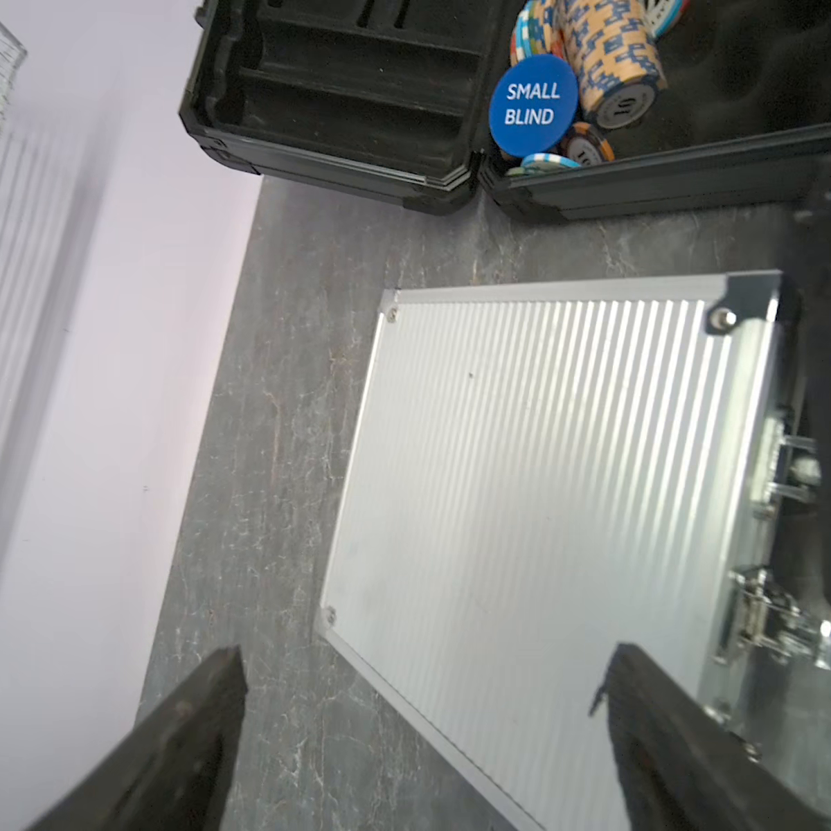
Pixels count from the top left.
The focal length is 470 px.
Is the gripper currently to the right of the chrome latch located at (770, 624), so that it must move left?
No.
How far is the chrome latch located at (770, 624) in front of your fingers, counting only the direction they point?
Roughly 4.5 centimeters.
